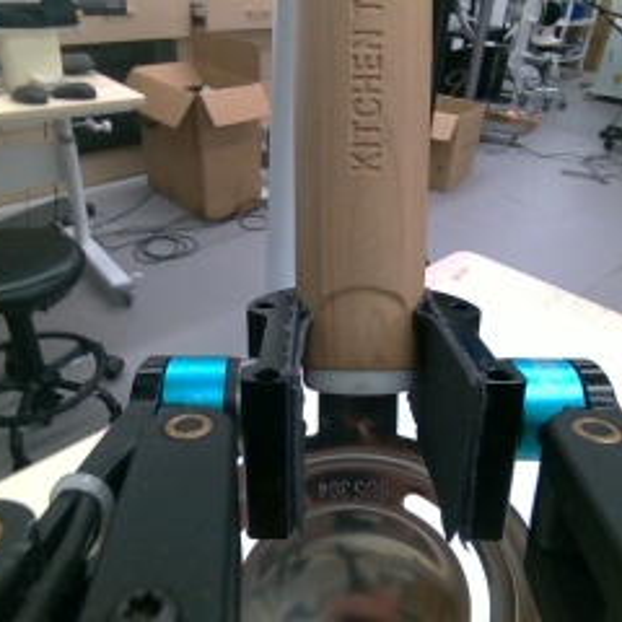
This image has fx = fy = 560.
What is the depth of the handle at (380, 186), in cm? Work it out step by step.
Physical size ≈ 2.4 cm
Edges: (296, 186), (426, 186)
Size in the image = 426 − 296 = 130 px
Distance from the camera = focal length × physical size / size in the image = 560 × 2.4 / 130 = 10.3 cm
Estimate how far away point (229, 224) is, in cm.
234.0
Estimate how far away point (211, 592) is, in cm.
4.6
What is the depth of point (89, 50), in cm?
233.4
